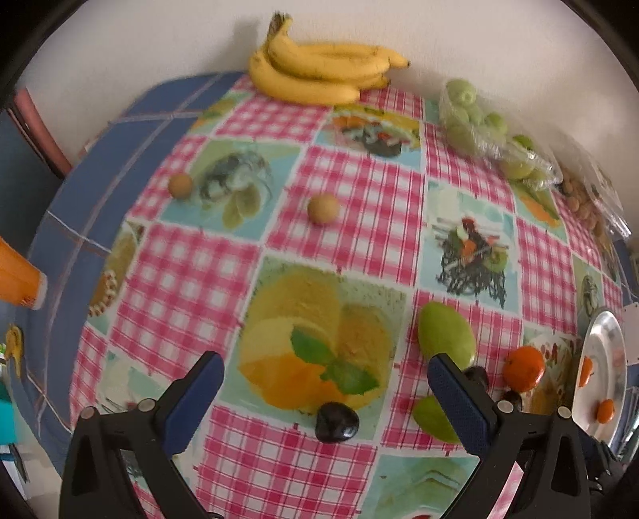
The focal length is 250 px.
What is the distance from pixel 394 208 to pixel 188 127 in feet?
0.934

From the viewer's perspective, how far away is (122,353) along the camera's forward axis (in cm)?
15.4

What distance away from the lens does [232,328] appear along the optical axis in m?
0.169

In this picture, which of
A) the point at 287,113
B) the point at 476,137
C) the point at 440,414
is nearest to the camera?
the point at 440,414

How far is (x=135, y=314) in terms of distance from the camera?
167 mm

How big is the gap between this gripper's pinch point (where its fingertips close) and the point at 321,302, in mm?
51

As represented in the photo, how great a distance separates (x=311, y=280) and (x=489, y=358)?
0.166m

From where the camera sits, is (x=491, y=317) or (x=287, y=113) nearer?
(x=491, y=317)

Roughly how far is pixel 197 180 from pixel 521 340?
0.358m

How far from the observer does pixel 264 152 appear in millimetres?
224

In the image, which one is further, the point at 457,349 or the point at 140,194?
the point at 140,194

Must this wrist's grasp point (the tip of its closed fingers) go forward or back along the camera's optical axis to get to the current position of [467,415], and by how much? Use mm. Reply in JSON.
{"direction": "back", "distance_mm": 63}

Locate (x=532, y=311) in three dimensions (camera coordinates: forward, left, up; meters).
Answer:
(0.181, -0.213, -0.032)

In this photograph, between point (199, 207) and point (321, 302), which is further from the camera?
point (199, 207)

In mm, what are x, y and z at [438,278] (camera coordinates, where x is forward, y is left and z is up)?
(189, -96, 2)

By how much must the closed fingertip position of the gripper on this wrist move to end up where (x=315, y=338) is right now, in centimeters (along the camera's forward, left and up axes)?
(4.0, 0.6, -0.6)

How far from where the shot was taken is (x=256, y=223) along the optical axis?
19.7 centimetres

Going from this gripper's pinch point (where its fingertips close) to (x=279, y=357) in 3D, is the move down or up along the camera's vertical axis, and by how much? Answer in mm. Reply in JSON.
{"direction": "down", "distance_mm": 19}

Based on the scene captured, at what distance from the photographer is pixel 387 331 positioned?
173mm

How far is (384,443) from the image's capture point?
0.477ft

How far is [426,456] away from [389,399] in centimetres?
6.1

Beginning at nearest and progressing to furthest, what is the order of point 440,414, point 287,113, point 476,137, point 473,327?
point 440,414
point 473,327
point 476,137
point 287,113

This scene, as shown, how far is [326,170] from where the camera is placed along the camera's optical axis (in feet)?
0.714

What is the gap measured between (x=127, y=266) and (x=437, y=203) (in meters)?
0.307

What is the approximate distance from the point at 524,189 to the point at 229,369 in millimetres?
398

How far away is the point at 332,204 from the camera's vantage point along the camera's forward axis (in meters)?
0.184

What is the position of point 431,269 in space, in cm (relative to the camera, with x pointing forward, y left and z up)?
(19.1, -8.9, 0.9)
